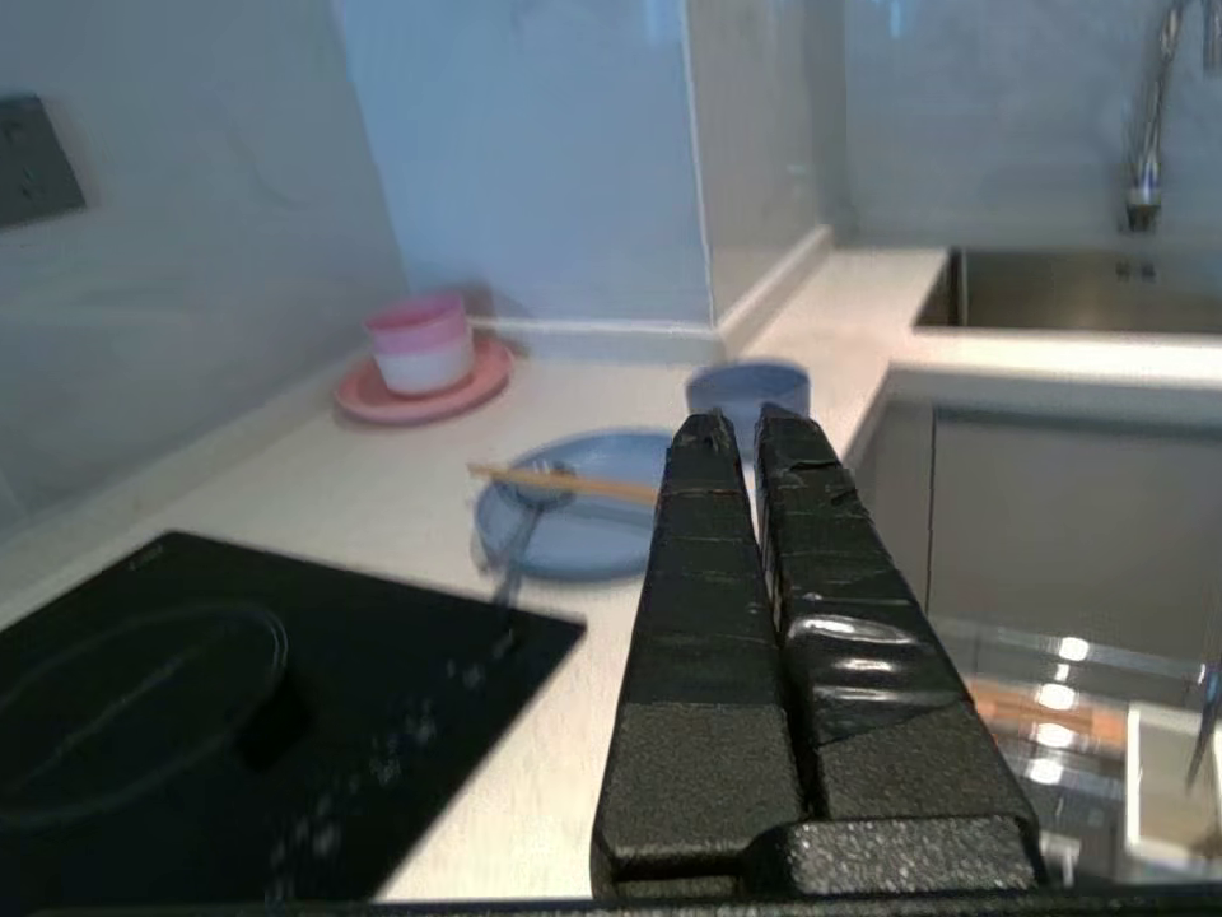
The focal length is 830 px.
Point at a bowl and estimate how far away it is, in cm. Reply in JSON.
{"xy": [420, 333], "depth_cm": 84.5}
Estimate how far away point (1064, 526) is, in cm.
89.2
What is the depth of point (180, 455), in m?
0.765
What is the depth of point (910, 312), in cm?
101.9
